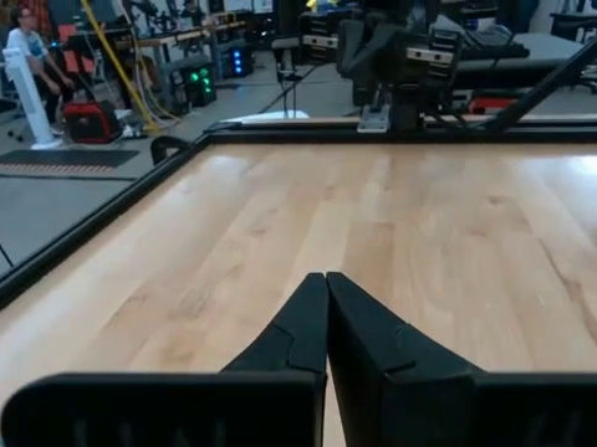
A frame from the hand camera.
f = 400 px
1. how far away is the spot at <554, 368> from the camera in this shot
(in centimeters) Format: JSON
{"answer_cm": 26.7}
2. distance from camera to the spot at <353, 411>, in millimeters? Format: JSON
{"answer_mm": 77}
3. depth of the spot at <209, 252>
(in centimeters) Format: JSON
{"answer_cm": 42.8}
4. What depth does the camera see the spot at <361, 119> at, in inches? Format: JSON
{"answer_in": 30.3}
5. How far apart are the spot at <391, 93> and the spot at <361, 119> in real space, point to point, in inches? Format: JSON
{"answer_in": 3.5}
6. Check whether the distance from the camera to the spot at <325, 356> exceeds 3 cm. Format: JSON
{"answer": true}
